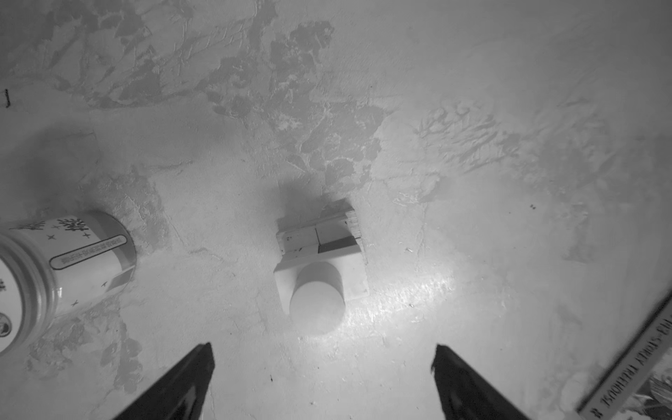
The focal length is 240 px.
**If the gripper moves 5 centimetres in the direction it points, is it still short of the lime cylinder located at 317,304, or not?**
no

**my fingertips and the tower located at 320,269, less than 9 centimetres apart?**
yes

